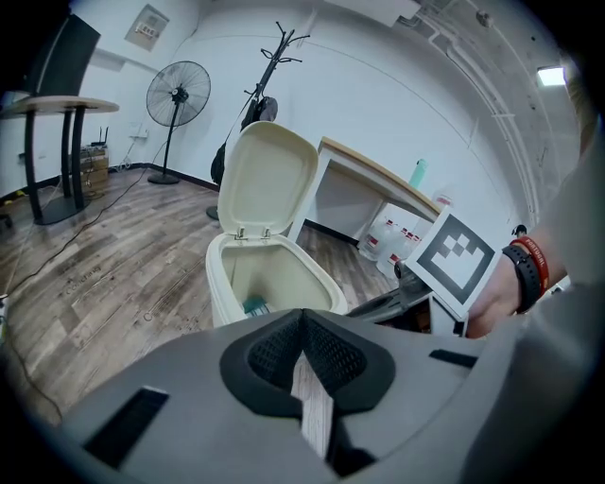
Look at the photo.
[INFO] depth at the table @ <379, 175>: 0.70 m.
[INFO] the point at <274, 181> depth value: 0.32 m.
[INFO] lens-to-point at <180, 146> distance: 1.65 m.
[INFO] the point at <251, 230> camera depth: 0.35 m.
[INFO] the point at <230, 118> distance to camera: 1.53 m.
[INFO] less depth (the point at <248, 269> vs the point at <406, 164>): The point at <248, 269>.
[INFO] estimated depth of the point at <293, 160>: 0.31 m.
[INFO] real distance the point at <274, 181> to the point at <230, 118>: 2.13 m.
